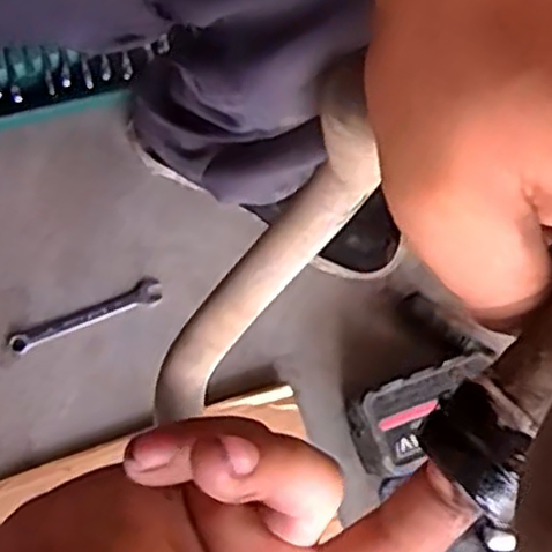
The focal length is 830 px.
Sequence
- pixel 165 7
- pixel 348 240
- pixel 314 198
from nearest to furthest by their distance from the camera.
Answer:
pixel 165 7 → pixel 314 198 → pixel 348 240

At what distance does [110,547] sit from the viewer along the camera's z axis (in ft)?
0.789

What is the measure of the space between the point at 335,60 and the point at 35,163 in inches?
18.57

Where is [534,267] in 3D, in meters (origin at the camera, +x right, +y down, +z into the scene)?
(0.060, -0.002, 0.196)

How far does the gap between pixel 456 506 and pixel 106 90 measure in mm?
580

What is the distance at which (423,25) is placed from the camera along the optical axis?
197 millimetres

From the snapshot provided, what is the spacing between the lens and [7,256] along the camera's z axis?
2.377ft

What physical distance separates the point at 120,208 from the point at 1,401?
7.70 inches

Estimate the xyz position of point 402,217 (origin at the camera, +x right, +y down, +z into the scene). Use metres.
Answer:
(0.029, -0.014, 0.196)

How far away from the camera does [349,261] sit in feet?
2.357

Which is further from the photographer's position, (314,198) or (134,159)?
(134,159)

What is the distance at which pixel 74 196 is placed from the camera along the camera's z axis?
740 mm

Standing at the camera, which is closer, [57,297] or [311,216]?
[311,216]

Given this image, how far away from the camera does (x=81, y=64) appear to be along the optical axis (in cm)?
73.7

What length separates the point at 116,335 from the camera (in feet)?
2.336

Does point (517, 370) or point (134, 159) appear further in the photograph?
point (134, 159)

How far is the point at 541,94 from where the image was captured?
17.5 cm

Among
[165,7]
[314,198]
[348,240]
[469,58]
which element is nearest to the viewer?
[469,58]

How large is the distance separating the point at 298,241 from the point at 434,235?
297 mm

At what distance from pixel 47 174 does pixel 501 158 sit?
617 mm

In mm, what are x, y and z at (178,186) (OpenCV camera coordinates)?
(-87, -79, 739)

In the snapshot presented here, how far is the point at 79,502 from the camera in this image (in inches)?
10.07

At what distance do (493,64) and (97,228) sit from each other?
23.24 inches
